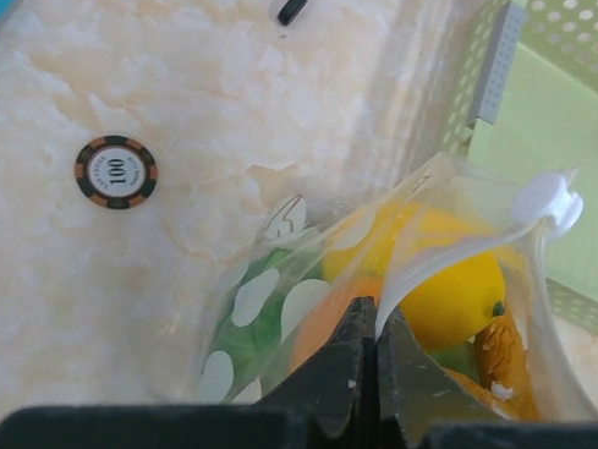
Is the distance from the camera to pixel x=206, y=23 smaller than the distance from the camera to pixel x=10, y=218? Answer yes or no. no
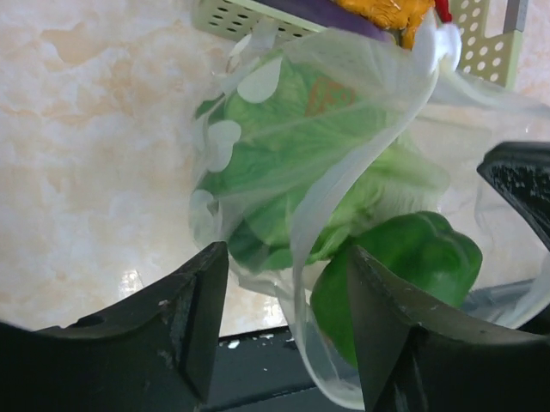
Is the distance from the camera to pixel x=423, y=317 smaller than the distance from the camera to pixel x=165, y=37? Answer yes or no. yes
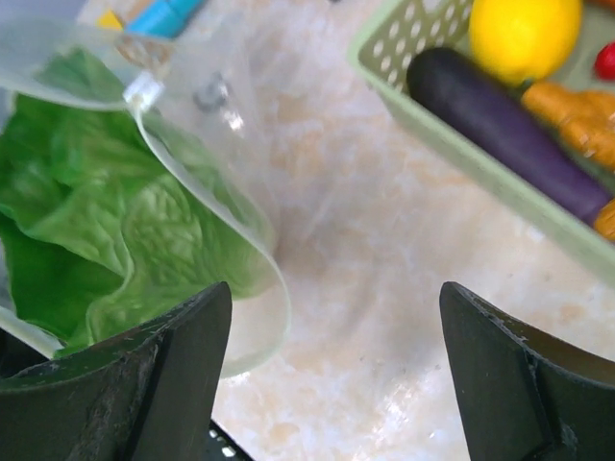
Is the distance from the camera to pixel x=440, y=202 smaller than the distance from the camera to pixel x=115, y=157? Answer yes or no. no
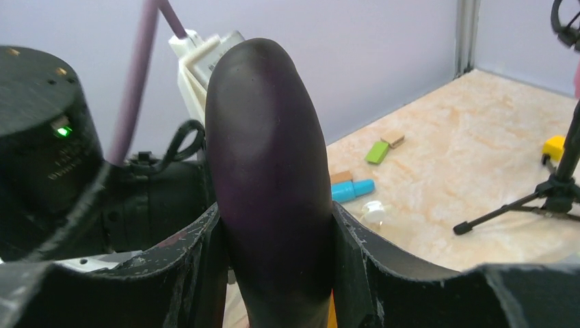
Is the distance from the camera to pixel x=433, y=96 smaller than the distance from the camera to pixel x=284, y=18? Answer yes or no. no
